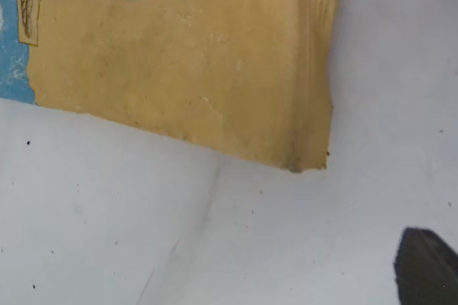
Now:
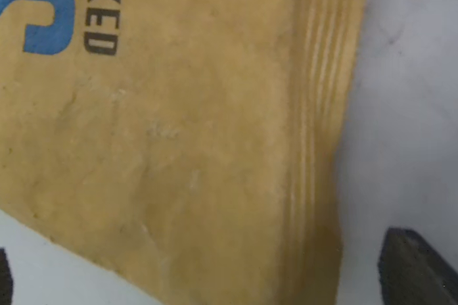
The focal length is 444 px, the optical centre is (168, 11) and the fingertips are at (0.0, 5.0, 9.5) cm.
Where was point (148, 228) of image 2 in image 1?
[208, 99]
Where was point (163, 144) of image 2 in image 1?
[218, 46]
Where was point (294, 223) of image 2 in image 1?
[302, 85]
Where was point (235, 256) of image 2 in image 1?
[266, 106]
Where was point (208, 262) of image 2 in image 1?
[248, 114]
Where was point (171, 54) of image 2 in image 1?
out of view
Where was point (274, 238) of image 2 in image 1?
[290, 92]
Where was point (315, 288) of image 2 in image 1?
[315, 130]
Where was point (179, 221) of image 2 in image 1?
[229, 92]
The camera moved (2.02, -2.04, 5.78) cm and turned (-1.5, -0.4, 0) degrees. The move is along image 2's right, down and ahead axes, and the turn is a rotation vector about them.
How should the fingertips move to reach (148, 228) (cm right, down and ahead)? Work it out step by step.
In image 1: (208, 99)
Lens distortion: small
With the camera's turn undone = (208, 99) rotated by (1.5, 0.4, 0) degrees = (211, 87)
Parallax in y = 87 - 228 = -141 px
Pixels from centre = 87 - 11 = 76 px
Depth = (focal length * move down - pixels from centre * move ahead) / parallax = (444 * (-2.04) - 76 * 5.78) / (-141) = (-905.76 - 439.28) / (-141) = -1345.04 / (-141) = 9.5 cm
Right of the camera ≈ -0.4 cm
Down from the camera ≈ 4.4 cm
Offset = (right, down, depth) - fingertips = (-0.4, 4.4, 9.5) - (0.0, 5.0, 9.5) = (-0.4, -0.6, 0.0) cm
Between the fingers? yes
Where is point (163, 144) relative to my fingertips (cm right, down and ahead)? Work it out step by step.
In image 1: (218, 46)
Lens distortion: small
With the camera's turn undone = (218, 46) rotated by (1.5, 0.4, 0) degrees = (221, 34)
Parallax in y = 34 - 144 = -110 px
Pixels from centre = 34 - 11 = 23 px
Depth = (focal length * move down - pixels from centre * move ahead) / parallax = (444 * (-2.04) - 23 * 5.78) / (-110) = (-905.76 - 132.94) / (-110) = -1038.7 / (-110) = 9.4 cm
Right of the camera = (x - centre x) * depth / focal length = (163 - 168) * 9.4 / 444 = -0.1 cm
Down from the camera = (y - centre y) * depth / focal length = (144 - 11) * 9.4 / 444 = 2.8 cm
Offset = (right, down, depth) - fingertips = (-0.1, 2.8, 9.4) - (0.0, 5.0, 9.5) = (-0.1, -2.2, -0.1) cm
Between the fingers? no
